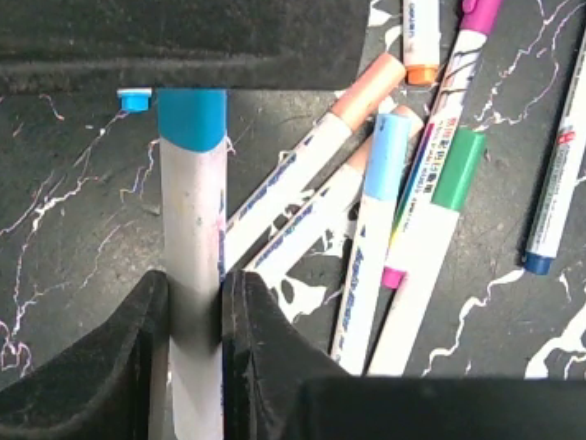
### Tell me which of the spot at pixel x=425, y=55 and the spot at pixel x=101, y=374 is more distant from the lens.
the spot at pixel x=425, y=55

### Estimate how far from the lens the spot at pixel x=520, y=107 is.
25.5cm

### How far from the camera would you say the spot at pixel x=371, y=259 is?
24.2cm

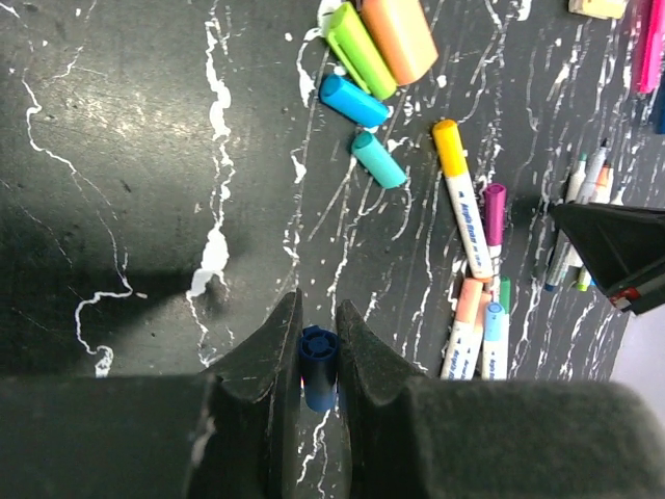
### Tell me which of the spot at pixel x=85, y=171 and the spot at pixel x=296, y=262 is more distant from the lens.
the spot at pixel x=296, y=262

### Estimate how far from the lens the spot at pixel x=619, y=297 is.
29.5cm

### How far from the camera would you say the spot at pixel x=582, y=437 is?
3.0cm

